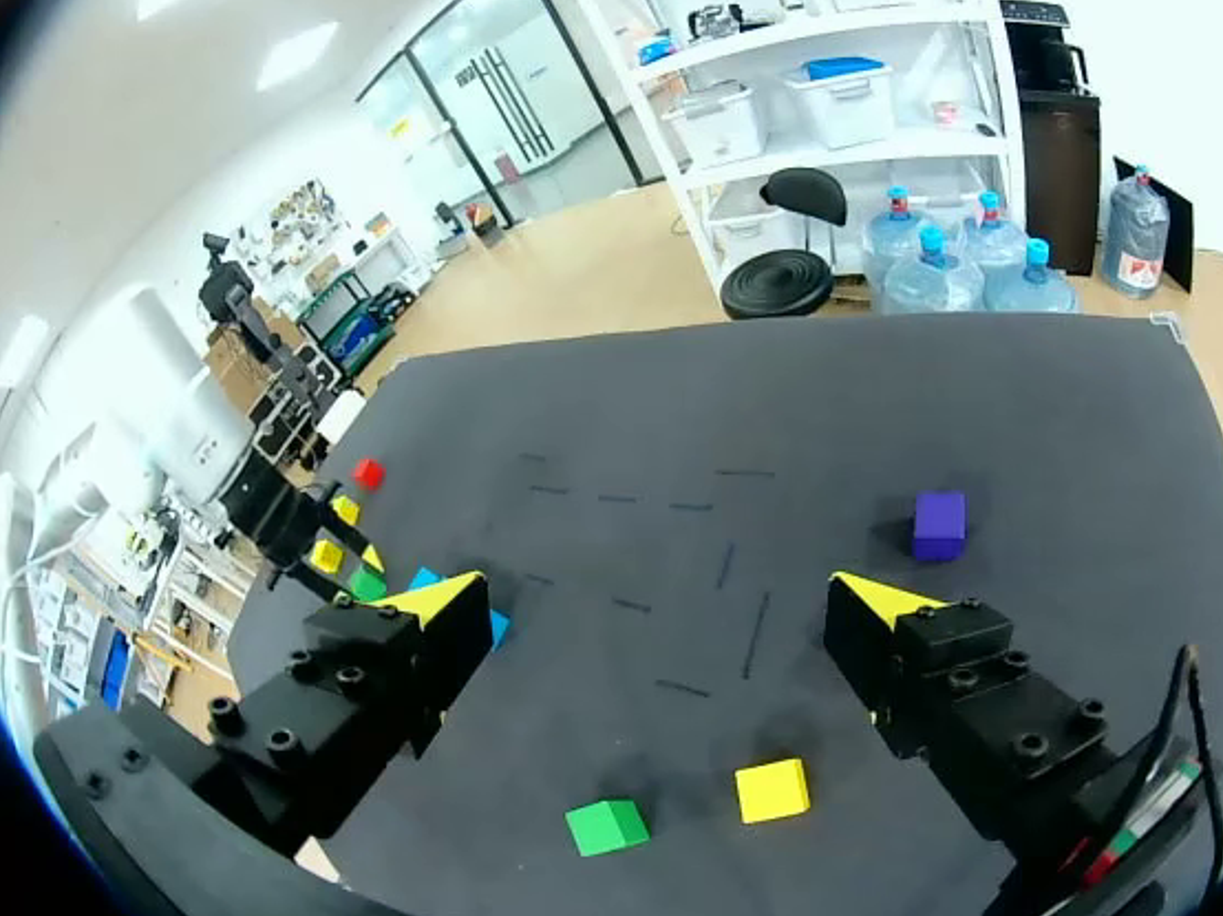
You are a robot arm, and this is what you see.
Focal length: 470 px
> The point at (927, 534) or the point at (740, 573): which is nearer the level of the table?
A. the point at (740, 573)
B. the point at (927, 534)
A
